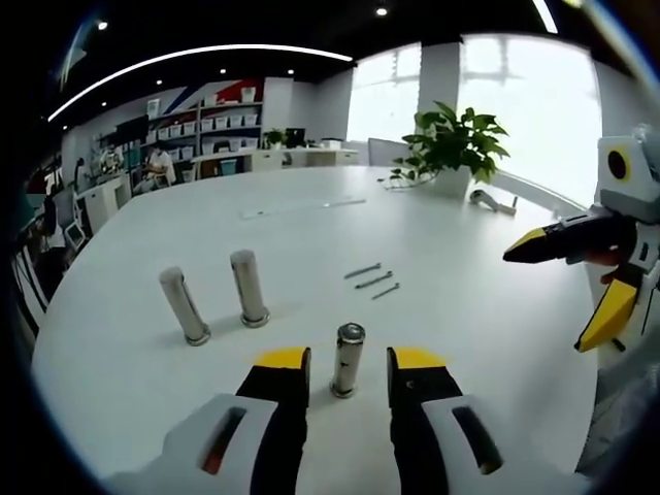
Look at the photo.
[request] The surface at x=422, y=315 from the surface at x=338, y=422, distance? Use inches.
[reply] Best guess: 5.1 inches.
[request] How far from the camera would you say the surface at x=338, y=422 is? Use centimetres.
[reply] Looks like 10.7 centimetres.
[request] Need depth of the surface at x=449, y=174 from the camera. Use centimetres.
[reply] Estimated at 67.9 centimetres.
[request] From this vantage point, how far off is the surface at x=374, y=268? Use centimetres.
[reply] It's about 26.5 centimetres away.
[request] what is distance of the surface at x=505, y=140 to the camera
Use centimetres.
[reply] Estimated at 168.4 centimetres.
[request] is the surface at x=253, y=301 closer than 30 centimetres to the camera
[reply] yes
